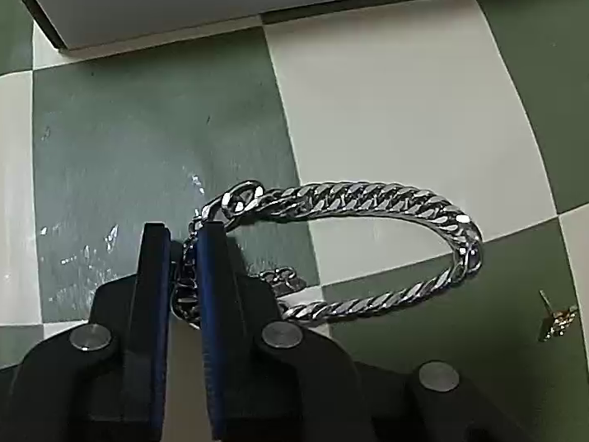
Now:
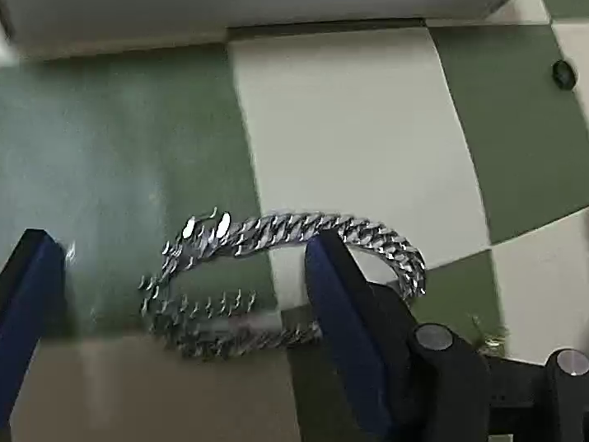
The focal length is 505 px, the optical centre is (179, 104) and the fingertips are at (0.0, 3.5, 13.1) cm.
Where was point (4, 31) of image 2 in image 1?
[51, 36]
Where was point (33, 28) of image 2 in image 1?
[74, 31]
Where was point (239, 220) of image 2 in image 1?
[274, 191]
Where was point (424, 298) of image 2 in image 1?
[484, 273]
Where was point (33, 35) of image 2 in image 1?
[76, 38]
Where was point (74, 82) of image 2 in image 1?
[119, 78]
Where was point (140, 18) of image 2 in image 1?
[173, 10]
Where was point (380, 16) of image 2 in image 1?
out of view
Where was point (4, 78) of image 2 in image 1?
[55, 80]
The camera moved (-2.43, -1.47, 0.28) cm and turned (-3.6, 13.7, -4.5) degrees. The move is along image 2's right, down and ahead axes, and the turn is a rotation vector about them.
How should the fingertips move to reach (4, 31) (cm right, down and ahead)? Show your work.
In image 1: (51, 36)
Lens distortion: small
With the camera's turn undone = (51, 36) rotated by (3.6, -13.7, 4.5) degrees = (-83, -21)
Disparity in x = -83 - 4 = -87 px
Pixels from centre = -83 - 179 = -262 px
Depth = (focal length * move right - pixels from centre * move ahead) / disparity = (505 * (-2.43) - (-262) * 0.28) / (-87) = (-1227.15 - (-73.36)) / (-87) = -1153.79 / (-87) = 13.3 cm
Right of the camera ~ -4.9 cm
Down from the camera ~ -2.0 cm
From the fingertips = (right, down, depth) - fingertips = (-4.9, -2.0, 13.3) - (0.0, 3.5, 13.1) = (-4.9, -5.5, 0.2) cm
Between the fingers? no
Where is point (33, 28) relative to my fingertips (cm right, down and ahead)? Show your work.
In image 1: (74, 31)
Lens distortion: small
With the camera's turn undone = (74, 31) rotated by (3.6, -13.7, 4.5) degrees = (-55, -23)
Disparity in x = -55 - 33 = -88 px
Pixels from centre = -55 - 179 = -234 px
Depth = (focal length * move right - pixels from centre * move ahead) / disparity = (505 * (-2.43) - (-234) * 0.28) / (-88) = (-1227.15 - (-65.52)) / (-88) = -1161.63 / (-88) = 13.2 cm
Right of the camera ~ -4.0 cm
Down from the camera ~ -2.1 cm
From the fingertips = (right, down, depth) - fingertips = (-4.0, -2.1, 13.2) - (0.0, 3.5, 13.1) = (-4.0, -5.6, 0.1) cm
Between the fingers? no
